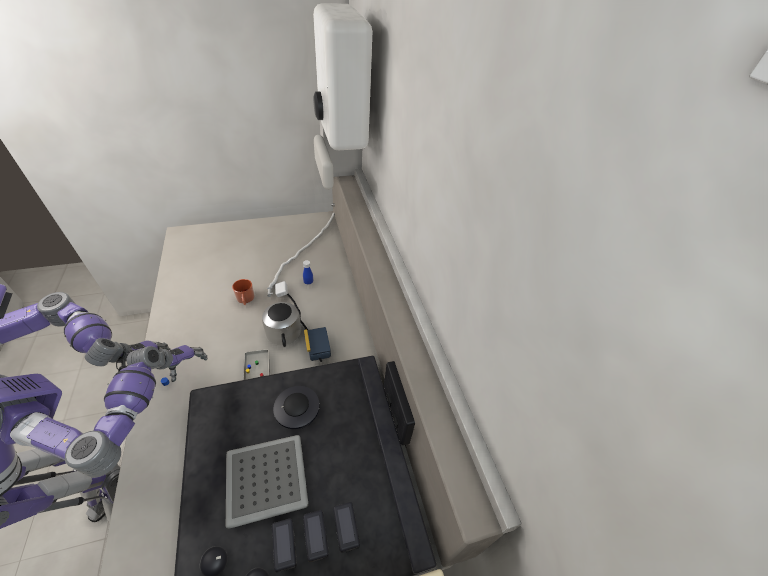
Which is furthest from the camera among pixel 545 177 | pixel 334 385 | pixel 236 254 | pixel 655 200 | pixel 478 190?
pixel 236 254

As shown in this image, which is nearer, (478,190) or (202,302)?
(478,190)

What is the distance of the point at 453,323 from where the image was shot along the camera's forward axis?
1146 mm

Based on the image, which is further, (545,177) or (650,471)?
(545,177)

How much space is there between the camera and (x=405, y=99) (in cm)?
126.5

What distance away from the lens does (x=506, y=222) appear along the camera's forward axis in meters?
0.795

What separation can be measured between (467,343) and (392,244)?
679 mm

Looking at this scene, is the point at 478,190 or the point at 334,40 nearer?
the point at 478,190

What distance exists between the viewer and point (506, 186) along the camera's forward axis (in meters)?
0.776

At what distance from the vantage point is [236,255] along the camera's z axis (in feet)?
6.746

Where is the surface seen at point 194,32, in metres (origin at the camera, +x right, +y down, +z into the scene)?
(-0.863, -1.163, 1.732)

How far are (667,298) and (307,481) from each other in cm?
113.9

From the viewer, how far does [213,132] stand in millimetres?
2053

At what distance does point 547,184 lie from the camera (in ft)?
2.156

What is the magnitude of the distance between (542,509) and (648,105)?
786mm

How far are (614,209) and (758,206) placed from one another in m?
0.169

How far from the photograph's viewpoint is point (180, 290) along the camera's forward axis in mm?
1855

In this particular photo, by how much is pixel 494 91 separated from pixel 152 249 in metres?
2.409

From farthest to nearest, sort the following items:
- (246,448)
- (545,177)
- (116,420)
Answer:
(246,448)
(116,420)
(545,177)

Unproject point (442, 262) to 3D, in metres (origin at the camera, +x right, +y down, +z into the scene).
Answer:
(0.178, -0.078, 1.160)

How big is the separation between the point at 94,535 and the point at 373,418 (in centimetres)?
162.2

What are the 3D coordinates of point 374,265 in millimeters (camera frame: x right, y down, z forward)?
(-39, -94, 1582)

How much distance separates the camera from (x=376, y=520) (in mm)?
1162
